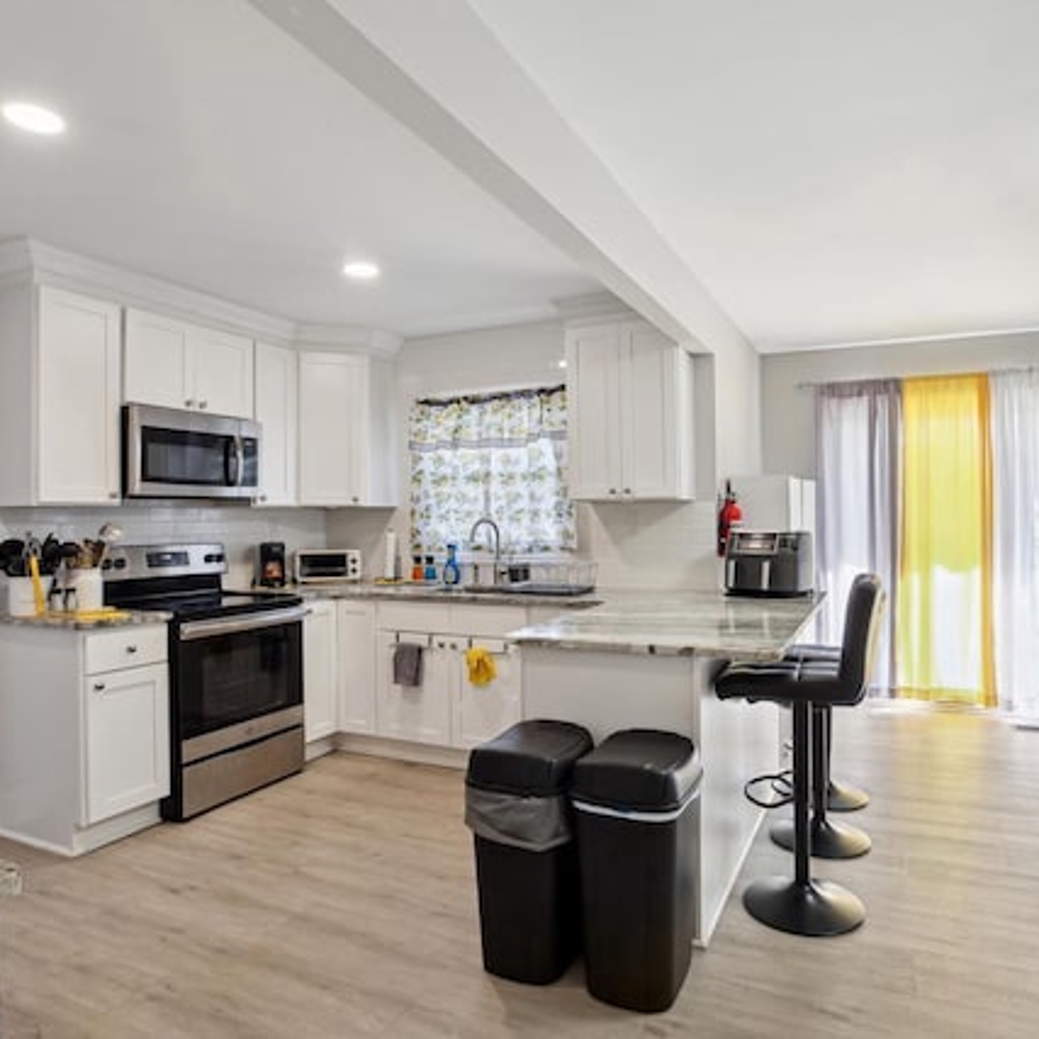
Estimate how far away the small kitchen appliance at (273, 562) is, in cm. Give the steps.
Opposite edges: (272, 541), (272, 588)
Real size ≈ 27.8 cm
Size in the image = 588 - 541 = 47 px
Focal length ≈ 770 px
Distance = focal length × real size / size in the image = 770 × 27.8 / 47 = 455.4 cm
